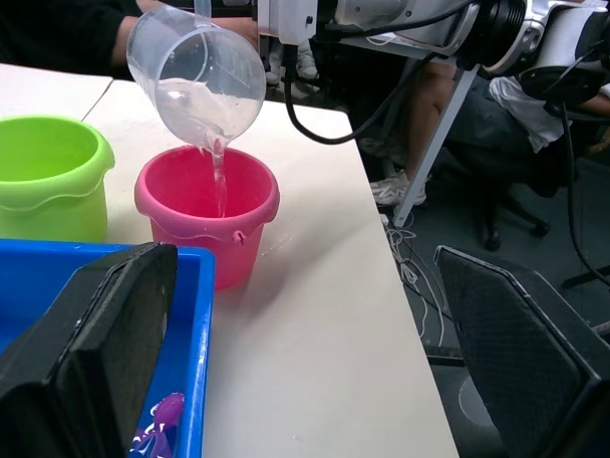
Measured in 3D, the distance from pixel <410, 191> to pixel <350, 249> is 36.3 in.
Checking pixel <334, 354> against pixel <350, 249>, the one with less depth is pixel <334, 354>.
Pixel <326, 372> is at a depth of 11.8 in.
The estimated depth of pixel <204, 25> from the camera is 9.9 in.
